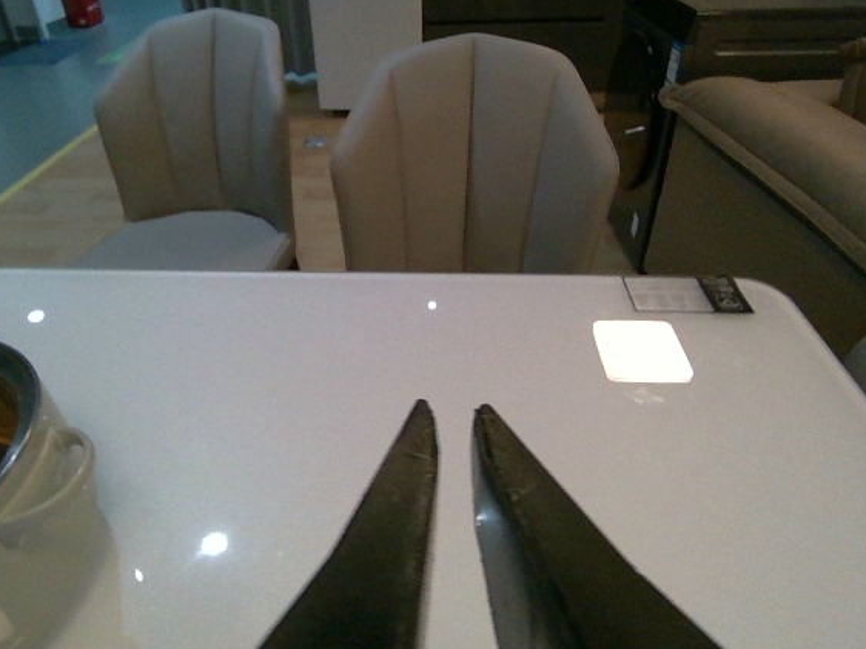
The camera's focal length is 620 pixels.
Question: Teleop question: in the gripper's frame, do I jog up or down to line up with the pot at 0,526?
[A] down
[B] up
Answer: A

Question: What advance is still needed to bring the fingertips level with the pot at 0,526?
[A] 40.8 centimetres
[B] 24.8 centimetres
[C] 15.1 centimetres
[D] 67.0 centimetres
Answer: C

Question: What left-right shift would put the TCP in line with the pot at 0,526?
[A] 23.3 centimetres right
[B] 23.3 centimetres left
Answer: B

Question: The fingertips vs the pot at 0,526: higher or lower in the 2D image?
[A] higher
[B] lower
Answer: A

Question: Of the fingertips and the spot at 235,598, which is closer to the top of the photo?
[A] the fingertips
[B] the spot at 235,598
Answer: A

